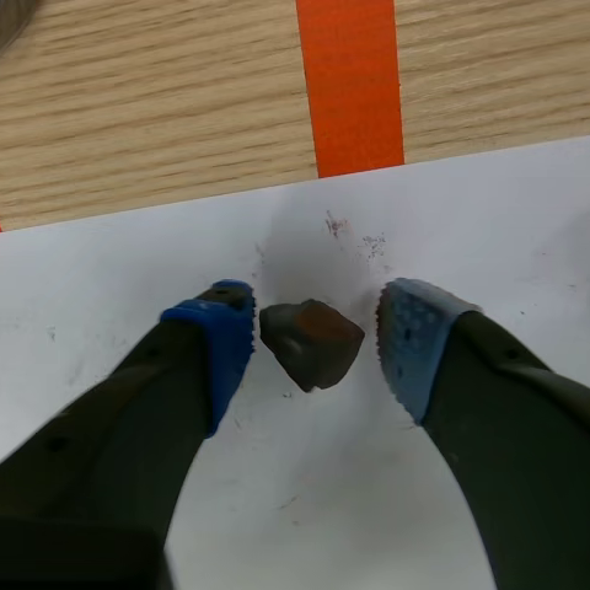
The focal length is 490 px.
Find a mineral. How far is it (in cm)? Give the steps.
Pixel: (309, 346)
Edge pixels: (282, 364), (336, 310)
Apparent size = √((336 - 282)² + (364 - 310)²) = 76 px
Physical size ≈ 2.0 cm
Distance = focal length × physical size / apparent size = 490 × 2.0 / 76 = 12.9 cm
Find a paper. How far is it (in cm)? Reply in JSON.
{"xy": [63, 355], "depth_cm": 13.6}
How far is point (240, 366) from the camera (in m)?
0.129
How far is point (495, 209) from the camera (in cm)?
11.4
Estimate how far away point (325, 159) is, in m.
0.111
